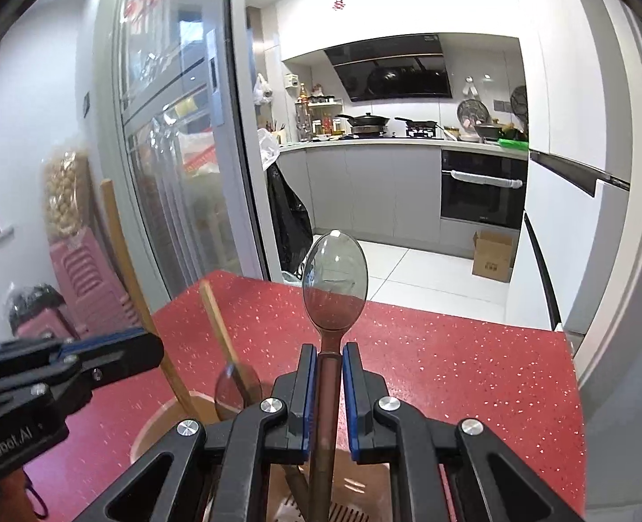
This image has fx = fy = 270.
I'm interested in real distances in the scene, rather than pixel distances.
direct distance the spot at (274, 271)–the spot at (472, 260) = 151.7 centimetres
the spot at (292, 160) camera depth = 206.8 centimetres
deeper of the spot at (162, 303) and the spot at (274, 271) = the spot at (162, 303)
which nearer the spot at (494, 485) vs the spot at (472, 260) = the spot at (494, 485)
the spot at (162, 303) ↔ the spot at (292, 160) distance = 147.7 centimetres
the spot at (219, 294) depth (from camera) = 53.9 centimetres
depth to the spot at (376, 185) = 184.4 centimetres
